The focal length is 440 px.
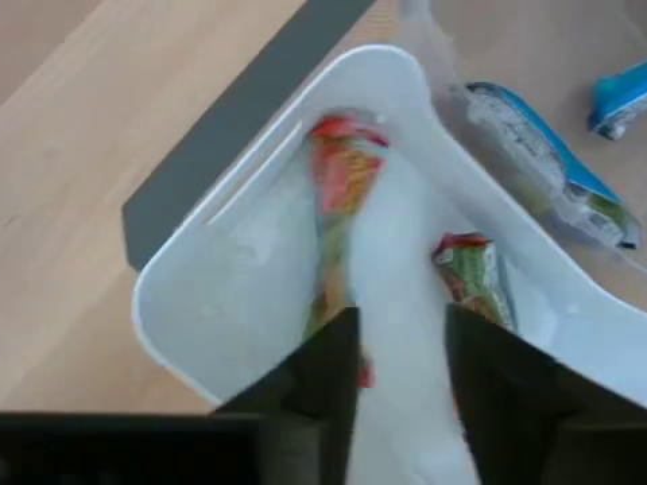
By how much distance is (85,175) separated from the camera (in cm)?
22.6

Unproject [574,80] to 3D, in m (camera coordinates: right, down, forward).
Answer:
(0.145, -0.094, 0.243)

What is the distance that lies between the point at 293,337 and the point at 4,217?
0.155 meters

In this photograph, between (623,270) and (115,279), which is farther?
(623,270)

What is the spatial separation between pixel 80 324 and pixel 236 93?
14.4cm

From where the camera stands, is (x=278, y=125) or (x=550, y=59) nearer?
(x=278, y=125)

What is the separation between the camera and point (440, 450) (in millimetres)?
231

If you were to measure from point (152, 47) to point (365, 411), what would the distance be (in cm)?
21.5

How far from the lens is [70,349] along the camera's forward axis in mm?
232

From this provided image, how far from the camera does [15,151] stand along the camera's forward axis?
22.2 cm

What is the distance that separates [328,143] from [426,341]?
0.118 metres

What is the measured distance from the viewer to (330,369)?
70 millimetres

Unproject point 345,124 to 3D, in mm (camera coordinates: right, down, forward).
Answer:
(11, -55, 205)

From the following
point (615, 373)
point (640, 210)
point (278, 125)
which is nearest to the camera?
point (278, 125)

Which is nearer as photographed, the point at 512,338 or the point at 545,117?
the point at 512,338

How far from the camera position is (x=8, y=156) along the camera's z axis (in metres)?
0.222

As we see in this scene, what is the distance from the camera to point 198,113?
0.228m

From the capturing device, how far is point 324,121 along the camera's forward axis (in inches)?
8.08

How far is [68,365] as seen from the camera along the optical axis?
23.2cm

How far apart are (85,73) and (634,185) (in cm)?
30.9

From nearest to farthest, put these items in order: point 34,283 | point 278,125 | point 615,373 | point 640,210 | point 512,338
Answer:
point 512,338 < point 278,125 < point 615,373 < point 34,283 < point 640,210

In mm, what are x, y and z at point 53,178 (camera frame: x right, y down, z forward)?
(-135, -32, 225)

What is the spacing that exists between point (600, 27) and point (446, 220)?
0.147 metres
